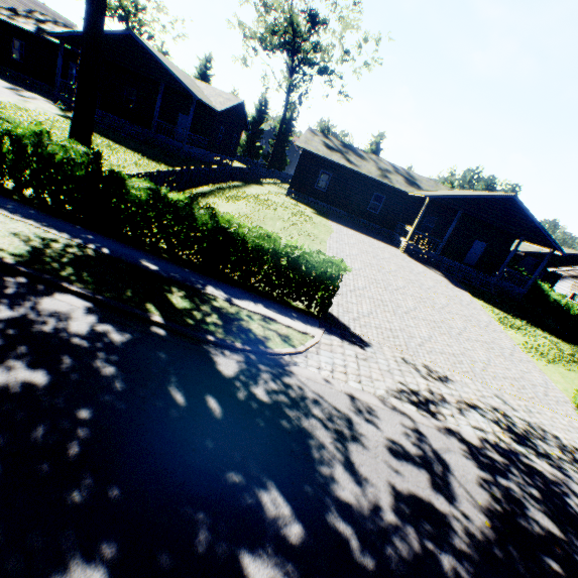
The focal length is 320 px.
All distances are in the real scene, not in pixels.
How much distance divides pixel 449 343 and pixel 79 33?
100 ft

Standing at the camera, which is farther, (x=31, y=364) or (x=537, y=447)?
(x=537, y=447)

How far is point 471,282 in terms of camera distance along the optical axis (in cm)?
2391

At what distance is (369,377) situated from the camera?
791cm

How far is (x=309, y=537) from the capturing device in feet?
12.8

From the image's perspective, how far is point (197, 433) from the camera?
185 inches

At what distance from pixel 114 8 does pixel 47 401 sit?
79191 mm

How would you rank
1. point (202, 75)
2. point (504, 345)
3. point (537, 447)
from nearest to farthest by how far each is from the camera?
point (537, 447) → point (504, 345) → point (202, 75)

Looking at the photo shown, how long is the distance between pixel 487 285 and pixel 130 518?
89.0 ft

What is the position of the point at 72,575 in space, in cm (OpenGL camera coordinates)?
(-191, -253, -289)

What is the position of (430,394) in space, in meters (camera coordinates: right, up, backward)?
(3.66, -2.73, -8.20)

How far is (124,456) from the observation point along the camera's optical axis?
158 inches

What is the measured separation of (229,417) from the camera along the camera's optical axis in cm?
519

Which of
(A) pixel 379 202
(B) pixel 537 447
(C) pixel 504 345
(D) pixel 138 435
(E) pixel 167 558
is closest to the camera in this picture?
(E) pixel 167 558

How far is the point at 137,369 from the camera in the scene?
5449 mm

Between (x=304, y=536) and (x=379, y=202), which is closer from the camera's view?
(x=304, y=536)

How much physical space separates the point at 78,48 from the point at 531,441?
35.5 m

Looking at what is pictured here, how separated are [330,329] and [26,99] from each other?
2764cm

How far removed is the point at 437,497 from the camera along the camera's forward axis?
17.0 ft

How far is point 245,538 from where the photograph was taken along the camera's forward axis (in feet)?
11.9

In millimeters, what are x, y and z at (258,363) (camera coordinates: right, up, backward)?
(-629, -1567, -6798)

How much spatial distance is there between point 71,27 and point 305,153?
26321mm
